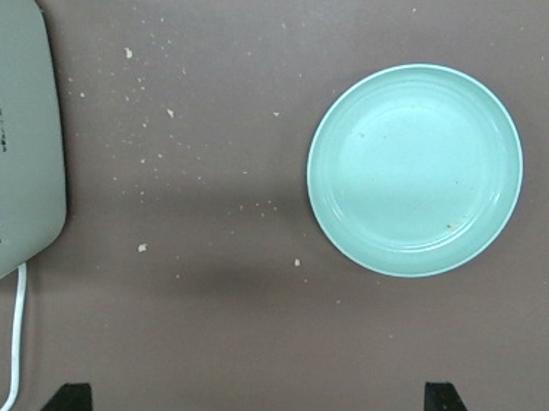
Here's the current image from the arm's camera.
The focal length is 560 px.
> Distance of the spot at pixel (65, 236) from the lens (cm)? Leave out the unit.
55.3
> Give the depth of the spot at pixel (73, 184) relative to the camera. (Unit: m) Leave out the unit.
0.541
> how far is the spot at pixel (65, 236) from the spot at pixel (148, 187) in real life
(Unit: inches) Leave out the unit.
3.8
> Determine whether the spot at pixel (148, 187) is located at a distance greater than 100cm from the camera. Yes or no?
No.
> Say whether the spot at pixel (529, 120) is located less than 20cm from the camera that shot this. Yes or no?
No.
